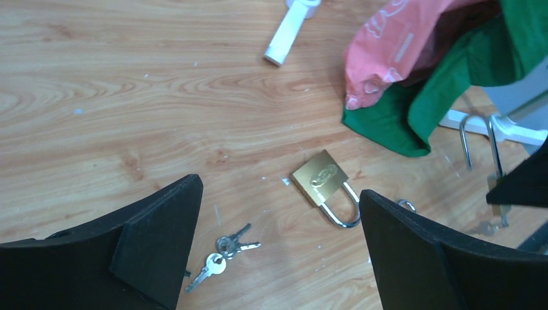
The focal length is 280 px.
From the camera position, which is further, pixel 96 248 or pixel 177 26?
pixel 177 26

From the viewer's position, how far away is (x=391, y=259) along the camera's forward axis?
0.347 ft

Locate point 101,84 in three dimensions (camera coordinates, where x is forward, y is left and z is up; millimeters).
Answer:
(300, 192, 80)

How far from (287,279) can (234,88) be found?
0.242m

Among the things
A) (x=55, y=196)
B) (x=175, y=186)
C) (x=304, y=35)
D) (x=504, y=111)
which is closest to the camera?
(x=175, y=186)

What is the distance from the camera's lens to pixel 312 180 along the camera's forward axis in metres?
0.339

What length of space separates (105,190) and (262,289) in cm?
17.7

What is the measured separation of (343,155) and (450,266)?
1.088 feet

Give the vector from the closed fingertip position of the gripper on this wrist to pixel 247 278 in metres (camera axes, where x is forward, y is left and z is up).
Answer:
(0.126, 0.031, -0.101)

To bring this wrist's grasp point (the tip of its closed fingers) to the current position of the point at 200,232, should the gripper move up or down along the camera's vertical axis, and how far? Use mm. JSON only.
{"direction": "down", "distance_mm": 56}

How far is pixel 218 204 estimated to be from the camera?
296 mm

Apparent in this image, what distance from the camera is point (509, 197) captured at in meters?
0.310

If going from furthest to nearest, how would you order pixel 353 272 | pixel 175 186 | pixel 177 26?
1. pixel 177 26
2. pixel 353 272
3. pixel 175 186

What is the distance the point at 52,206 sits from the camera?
237 millimetres

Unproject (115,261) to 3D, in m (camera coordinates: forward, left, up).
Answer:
(0.075, 0.044, -0.028)

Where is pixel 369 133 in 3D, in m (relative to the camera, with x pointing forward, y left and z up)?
(0.432, -0.140, 0.038)

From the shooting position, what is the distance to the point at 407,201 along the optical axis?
40.3 cm

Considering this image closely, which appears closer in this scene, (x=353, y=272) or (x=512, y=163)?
(x=353, y=272)

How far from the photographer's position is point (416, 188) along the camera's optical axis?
0.428 metres

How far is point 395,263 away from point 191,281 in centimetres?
21.0

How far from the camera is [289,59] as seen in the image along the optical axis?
1.436ft

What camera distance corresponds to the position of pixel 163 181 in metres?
0.283

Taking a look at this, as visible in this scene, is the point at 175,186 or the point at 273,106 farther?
the point at 273,106

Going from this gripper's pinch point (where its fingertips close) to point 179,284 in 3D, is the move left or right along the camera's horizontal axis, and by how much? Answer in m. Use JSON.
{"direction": "left", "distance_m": 0.043}

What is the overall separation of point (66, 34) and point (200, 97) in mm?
158

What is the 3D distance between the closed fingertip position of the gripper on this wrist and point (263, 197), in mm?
173

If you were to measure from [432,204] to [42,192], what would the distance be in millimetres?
481
